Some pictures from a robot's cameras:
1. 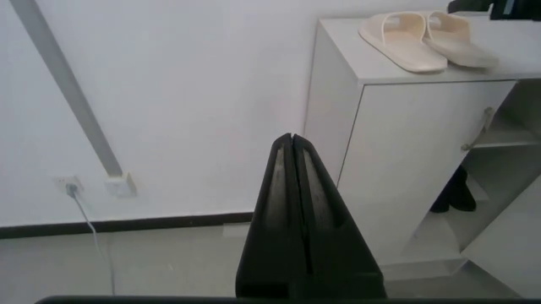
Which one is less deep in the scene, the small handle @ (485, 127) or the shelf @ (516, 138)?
the small handle

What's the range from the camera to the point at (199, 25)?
541 mm

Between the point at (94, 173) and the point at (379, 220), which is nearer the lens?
the point at (379, 220)

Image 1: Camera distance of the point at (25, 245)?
894 mm

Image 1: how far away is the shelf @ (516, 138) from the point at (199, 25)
698 mm

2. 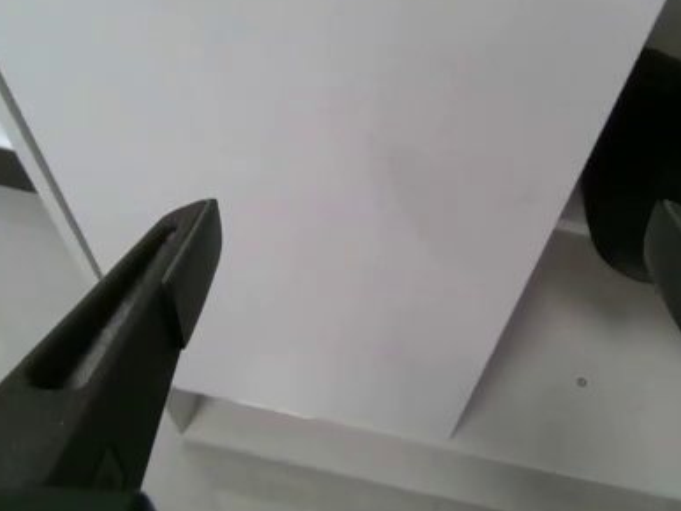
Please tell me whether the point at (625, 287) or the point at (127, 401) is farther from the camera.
the point at (625, 287)

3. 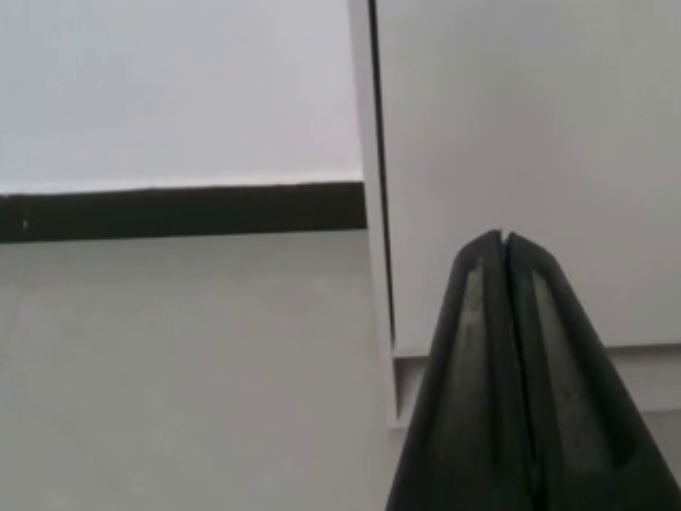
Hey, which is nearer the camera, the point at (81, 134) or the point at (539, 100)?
the point at (539, 100)

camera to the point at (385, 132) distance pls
345 mm

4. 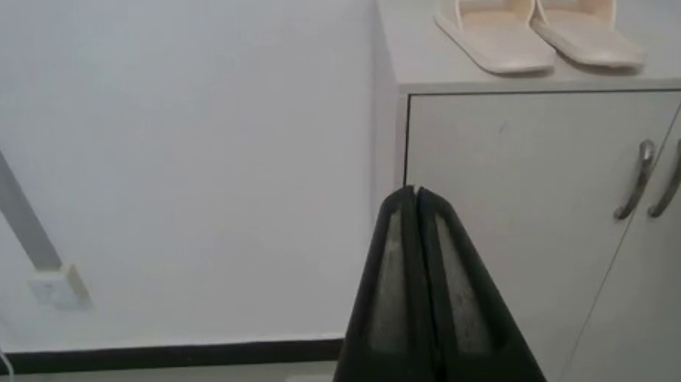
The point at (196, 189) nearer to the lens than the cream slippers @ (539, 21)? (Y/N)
N

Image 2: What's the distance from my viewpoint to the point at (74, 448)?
73 mm

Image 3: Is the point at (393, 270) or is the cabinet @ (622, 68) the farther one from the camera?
the point at (393, 270)

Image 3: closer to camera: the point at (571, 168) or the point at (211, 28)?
the point at (571, 168)

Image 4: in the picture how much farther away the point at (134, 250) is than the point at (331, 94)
139 mm

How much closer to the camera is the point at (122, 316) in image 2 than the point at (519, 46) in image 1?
357 mm

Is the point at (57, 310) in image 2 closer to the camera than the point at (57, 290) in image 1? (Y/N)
Y

